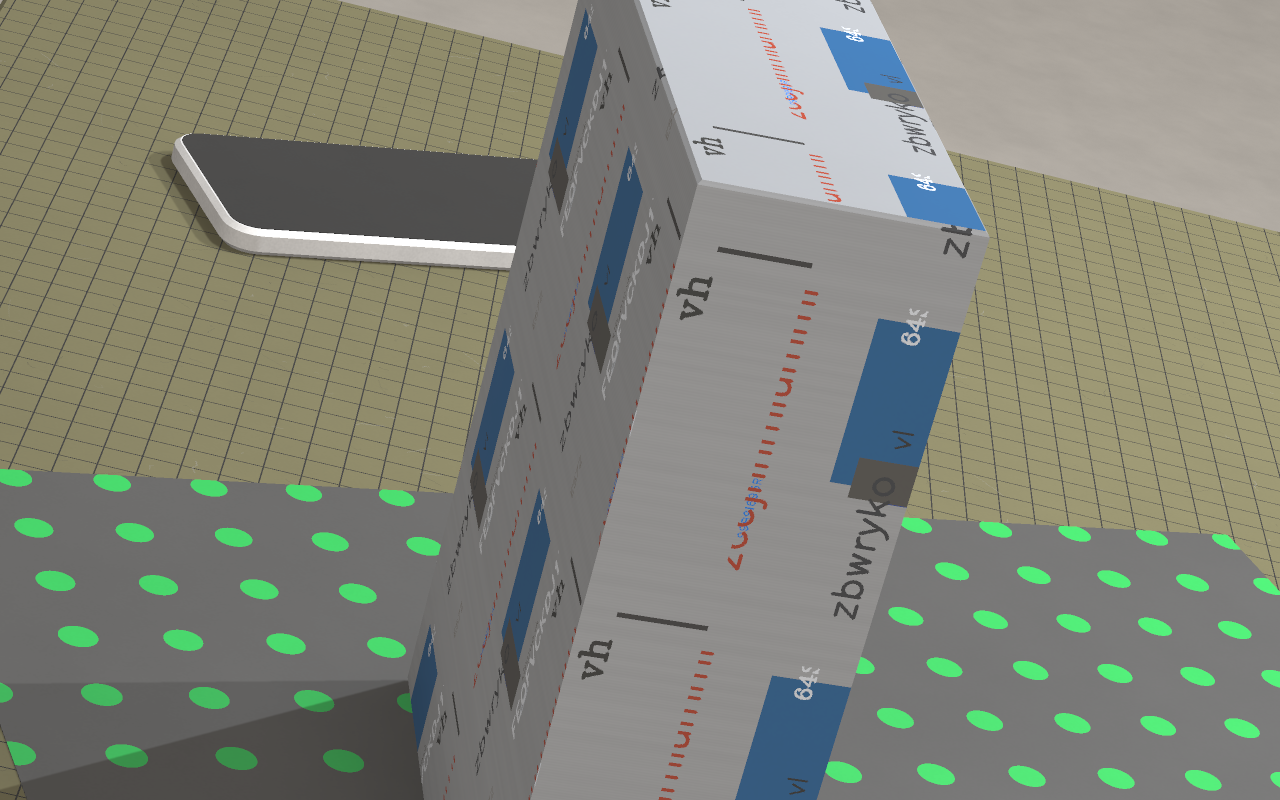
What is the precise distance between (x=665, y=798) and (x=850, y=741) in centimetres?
19.0

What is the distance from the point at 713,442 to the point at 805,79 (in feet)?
0.274

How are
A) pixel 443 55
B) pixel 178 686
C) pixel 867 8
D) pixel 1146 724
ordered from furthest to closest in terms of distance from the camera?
pixel 443 55 > pixel 1146 724 > pixel 178 686 > pixel 867 8

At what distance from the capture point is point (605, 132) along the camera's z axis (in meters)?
0.772

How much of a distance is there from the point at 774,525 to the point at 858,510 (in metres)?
0.016

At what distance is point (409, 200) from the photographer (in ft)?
3.752

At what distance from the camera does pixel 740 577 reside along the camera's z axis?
720 millimetres

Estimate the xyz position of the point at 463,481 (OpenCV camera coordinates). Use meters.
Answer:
(-0.040, 0.019, 0.867)

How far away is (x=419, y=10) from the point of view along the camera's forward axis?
3.172 meters

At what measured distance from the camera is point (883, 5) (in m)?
3.494

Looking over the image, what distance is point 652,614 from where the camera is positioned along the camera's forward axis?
2.365 feet

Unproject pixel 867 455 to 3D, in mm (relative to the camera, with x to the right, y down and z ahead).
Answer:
(43, 10, 711)

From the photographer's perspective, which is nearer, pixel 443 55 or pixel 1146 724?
pixel 1146 724

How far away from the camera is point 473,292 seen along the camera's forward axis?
1114 mm

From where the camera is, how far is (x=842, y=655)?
730 millimetres

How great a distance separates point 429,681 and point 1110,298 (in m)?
0.432

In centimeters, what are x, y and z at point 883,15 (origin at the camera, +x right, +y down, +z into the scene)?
(22.3, -35.2, 346.8)

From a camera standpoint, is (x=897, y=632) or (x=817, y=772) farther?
(x=897, y=632)

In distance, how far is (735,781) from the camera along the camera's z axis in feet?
2.427

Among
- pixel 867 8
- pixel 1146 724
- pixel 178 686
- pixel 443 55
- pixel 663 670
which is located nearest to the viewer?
pixel 663 670

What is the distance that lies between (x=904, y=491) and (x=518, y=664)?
9.9cm

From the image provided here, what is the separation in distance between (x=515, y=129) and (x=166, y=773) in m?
0.447

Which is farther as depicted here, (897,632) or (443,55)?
(443,55)
